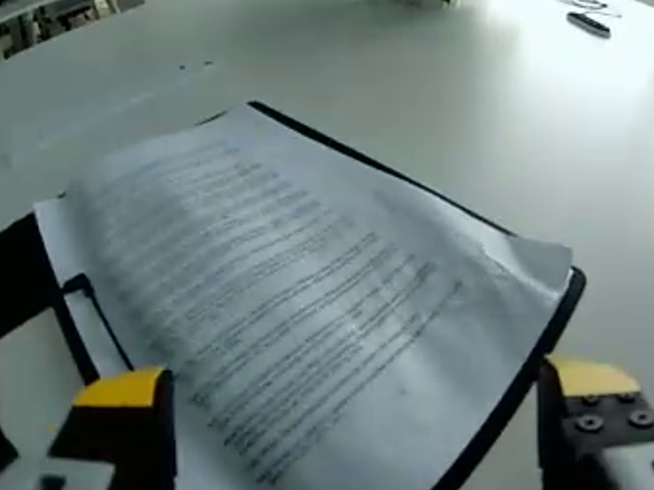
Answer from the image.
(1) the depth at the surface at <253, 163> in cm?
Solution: The depth is 28.2 centimetres.
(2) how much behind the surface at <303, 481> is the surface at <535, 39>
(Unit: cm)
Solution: Something like 38.1 centimetres.
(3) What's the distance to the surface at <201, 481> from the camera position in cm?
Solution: I'd say 13.6 centimetres.
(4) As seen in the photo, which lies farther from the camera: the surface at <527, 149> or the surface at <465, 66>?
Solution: It would be the surface at <465, 66>.
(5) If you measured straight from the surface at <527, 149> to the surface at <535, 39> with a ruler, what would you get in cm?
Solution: Close to 36.2 centimetres.
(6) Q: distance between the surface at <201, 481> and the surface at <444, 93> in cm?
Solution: Straight line: 37.9 centimetres.
